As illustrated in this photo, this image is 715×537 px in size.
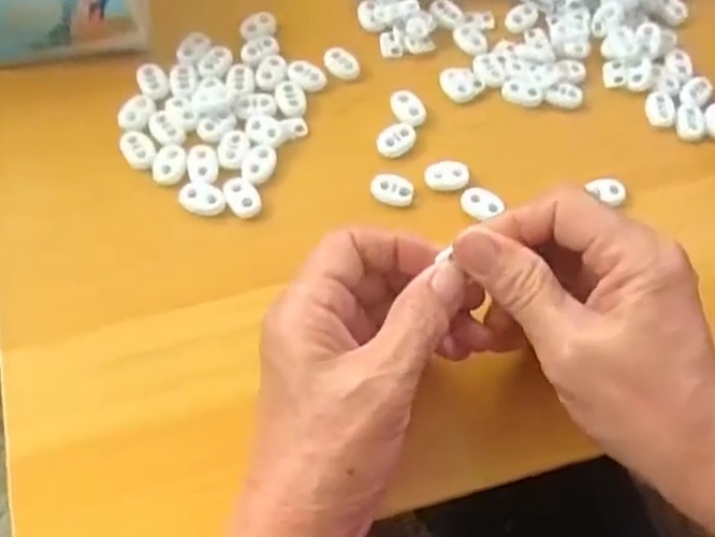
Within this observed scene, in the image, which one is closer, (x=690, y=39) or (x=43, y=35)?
(x=43, y=35)

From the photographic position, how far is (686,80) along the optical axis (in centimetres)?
42.3

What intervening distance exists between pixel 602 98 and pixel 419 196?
0.126 meters

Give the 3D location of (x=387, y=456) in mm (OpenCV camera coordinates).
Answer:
(10, 66, 265)

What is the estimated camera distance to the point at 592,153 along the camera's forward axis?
0.406 m

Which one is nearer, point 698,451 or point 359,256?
point 698,451

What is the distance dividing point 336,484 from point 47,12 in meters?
0.279

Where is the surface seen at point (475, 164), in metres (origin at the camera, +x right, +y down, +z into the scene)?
(0.062, -0.054, 0.395)

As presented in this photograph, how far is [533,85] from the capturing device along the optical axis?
1.358ft

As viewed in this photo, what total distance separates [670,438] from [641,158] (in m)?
0.195

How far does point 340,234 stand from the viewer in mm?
297

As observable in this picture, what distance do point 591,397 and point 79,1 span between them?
1.013 feet

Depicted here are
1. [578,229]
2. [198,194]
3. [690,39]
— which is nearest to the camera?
[578,229]

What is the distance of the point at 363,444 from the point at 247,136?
191 millimetres

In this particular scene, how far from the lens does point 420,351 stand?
0.900ft

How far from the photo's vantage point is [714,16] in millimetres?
456

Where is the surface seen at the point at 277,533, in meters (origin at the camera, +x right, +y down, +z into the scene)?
(-0.027, 0.089, 0.253)

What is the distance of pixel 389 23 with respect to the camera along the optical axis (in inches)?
16.84

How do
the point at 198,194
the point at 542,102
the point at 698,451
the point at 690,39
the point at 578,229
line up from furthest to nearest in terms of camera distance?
the point at 690,39, the point at 542,102, the point at 198,194, the point at 578,229, the point at 698,451

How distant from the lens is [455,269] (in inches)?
11.69

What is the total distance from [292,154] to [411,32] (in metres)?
0.103

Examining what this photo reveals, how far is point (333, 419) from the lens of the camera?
0.844 ft

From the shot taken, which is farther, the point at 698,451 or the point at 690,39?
the point at 690,39
